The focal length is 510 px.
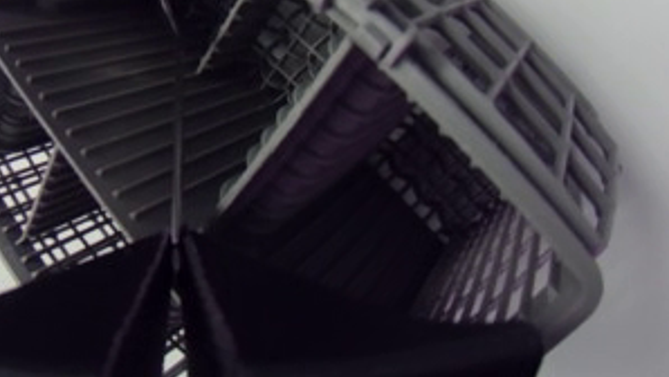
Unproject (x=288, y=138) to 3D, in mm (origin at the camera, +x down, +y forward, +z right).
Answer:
(-11, 113, -10)

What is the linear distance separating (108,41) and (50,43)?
22 mm

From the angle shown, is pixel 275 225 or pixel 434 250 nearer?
pixel 275 225

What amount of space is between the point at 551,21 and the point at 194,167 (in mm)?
132

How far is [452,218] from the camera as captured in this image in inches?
7.88

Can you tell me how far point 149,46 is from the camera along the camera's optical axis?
0.529ft

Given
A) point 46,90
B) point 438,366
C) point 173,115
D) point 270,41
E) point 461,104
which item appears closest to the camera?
point 438,366

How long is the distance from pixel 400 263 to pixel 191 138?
0.08 m

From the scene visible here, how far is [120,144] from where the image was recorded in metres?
0.13

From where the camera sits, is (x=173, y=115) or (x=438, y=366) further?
(x=173, y=115)

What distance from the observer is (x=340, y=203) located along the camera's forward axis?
17.6 centimetres

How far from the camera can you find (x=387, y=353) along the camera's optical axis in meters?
0.05

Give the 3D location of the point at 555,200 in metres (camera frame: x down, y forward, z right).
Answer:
(0.003, 0.079, 0.037)

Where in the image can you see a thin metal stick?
(178, 162)

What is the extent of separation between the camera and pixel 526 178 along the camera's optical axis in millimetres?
78

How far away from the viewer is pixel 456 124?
0.07 meters

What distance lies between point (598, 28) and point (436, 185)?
0.09 metres

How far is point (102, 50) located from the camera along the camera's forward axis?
0.15 m
